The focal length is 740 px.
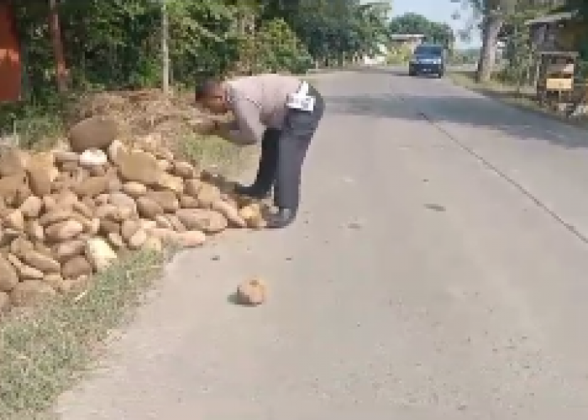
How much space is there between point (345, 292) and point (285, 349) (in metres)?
1.02

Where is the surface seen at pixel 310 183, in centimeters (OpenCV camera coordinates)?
(19, -30, 848)

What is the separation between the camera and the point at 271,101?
19.5 ft

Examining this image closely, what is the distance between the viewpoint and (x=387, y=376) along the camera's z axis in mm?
3822

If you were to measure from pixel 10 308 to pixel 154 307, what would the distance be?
36.9 inches

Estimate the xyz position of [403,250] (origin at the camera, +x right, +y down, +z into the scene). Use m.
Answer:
(0.90, 0.33, 6.03)

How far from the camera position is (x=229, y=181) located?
7285 mm

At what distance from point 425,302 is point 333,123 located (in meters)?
10.7

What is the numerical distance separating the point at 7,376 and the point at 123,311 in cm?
105

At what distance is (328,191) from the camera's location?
806 centimetres

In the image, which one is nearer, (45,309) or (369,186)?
(45,309)

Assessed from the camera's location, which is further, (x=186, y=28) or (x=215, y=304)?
(x=186, y=28)

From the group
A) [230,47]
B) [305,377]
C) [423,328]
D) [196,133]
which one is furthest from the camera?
[230,47]

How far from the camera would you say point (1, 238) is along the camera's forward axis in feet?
17.1

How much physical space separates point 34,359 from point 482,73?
128 feet

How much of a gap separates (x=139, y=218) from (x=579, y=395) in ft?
11.2

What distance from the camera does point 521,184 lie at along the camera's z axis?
9070mm

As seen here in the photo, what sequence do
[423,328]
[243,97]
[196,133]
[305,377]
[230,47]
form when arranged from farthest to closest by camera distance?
[230,47]
[196,133]
[243,97]
[423,328]
[305,377]

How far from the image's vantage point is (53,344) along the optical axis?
373 centimetres

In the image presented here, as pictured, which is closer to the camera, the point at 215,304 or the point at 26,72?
the point at 215,304

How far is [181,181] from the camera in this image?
6.25m

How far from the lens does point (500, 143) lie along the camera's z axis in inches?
519

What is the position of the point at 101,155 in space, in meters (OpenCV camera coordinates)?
(-1.56, -0.44, 5.95)
